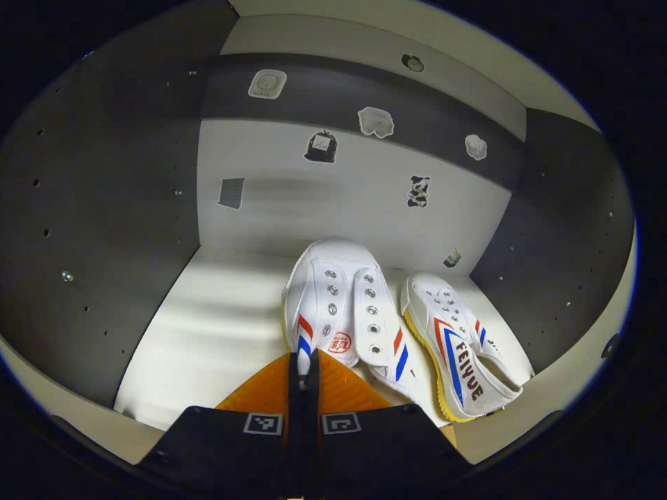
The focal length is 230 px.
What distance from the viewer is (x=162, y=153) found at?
0.13 m

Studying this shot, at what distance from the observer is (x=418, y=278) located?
0.28 m

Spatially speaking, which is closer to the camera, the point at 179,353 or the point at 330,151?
the point at 179,353

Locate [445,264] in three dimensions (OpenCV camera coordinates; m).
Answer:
(0.209, 0.029, 0.376)

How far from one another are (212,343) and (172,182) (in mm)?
183

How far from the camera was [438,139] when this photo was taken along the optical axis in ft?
0.79

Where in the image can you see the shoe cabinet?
(87, 208)

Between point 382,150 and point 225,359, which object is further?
point 382,150

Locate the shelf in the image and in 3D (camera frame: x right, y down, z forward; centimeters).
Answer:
(206, 326), at (-12.1, 8.5, 17.7)

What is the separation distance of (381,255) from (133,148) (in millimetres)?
338

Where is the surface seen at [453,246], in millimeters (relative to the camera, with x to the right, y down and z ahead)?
(214, -7, 354)

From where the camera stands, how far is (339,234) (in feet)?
1.00

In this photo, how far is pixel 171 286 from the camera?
201 mm

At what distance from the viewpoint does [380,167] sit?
257 mm

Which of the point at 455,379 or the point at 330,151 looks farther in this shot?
the point at 330,151

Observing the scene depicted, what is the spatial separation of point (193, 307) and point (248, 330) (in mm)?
66

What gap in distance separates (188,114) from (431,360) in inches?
15.15

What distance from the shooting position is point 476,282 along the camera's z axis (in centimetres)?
37.9

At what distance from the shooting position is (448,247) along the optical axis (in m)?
0.35
